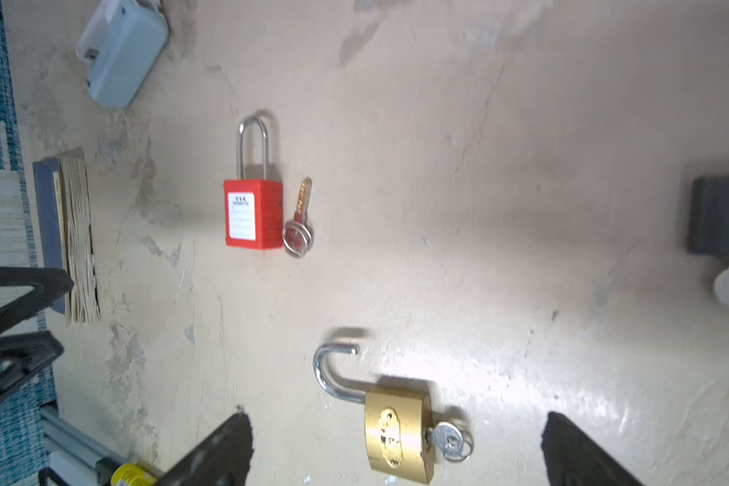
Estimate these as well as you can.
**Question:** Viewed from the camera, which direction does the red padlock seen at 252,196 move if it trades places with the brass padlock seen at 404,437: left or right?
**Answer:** right

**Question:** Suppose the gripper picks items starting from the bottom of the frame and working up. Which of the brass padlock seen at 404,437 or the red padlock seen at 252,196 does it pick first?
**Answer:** the brass padlock

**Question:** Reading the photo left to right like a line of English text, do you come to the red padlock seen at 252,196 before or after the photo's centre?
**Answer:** before

